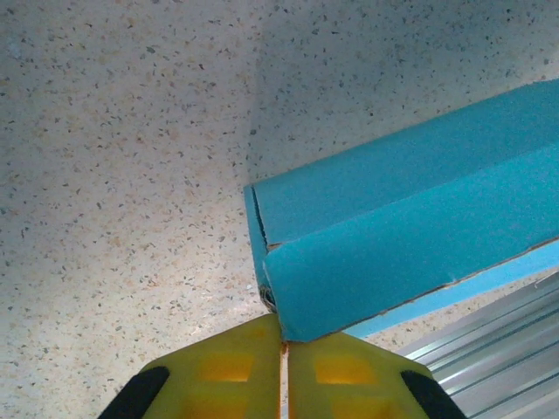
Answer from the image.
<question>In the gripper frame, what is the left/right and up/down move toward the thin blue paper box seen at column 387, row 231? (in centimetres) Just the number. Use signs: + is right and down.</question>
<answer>(2.9, -2.3)</answer>
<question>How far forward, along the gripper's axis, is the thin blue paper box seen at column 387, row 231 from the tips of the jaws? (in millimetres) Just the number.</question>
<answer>16</answer>
